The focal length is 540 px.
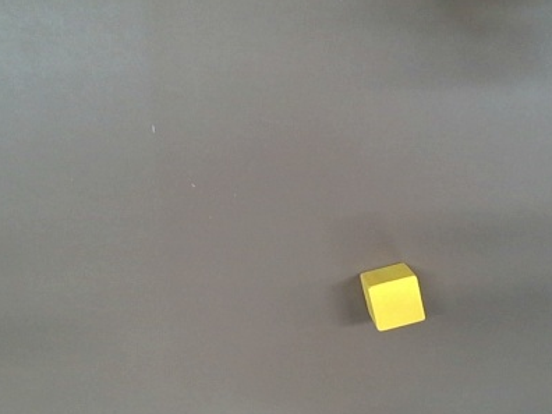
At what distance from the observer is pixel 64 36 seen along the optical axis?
0.520 metres

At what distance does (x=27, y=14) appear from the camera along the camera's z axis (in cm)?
51.6

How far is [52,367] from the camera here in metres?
0.579

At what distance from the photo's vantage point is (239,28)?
52.2 centimetres

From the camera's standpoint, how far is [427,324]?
57.7cm

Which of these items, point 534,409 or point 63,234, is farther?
point 534,409

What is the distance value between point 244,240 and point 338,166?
12.1cm

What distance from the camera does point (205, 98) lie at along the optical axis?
532 mm

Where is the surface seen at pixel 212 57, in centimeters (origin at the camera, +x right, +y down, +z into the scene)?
(-6.0, -14.2, 52.6)

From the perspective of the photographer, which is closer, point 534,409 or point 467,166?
point 467,166

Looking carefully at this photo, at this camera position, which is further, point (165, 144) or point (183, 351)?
point (183, 351)

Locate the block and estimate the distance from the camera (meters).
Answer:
[392,296], 0.523 meters

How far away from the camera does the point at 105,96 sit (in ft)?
1.740

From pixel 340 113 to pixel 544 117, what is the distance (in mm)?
204

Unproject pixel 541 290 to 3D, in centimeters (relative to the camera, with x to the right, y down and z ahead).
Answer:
(28.6, 9.0, 57.2)

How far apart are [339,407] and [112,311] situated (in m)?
0.272

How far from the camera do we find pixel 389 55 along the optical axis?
1.731 ft

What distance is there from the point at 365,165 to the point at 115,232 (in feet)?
0.867
